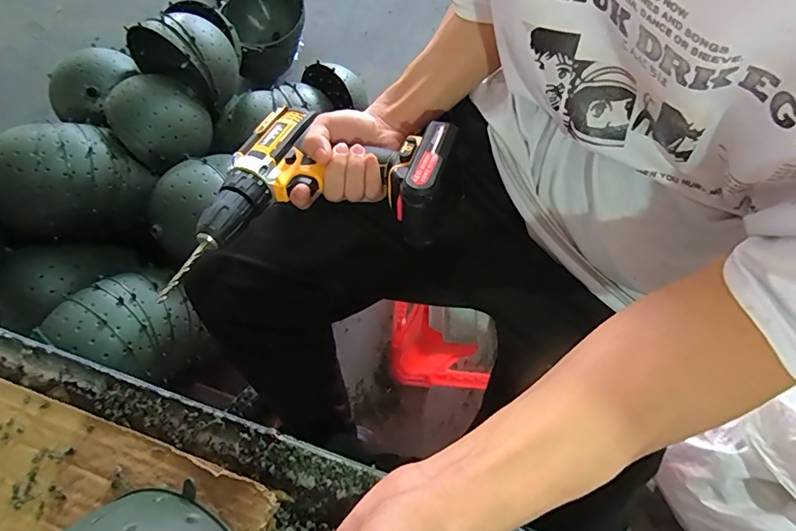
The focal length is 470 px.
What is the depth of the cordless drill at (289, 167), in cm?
42.6
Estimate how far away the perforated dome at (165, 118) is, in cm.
92.7
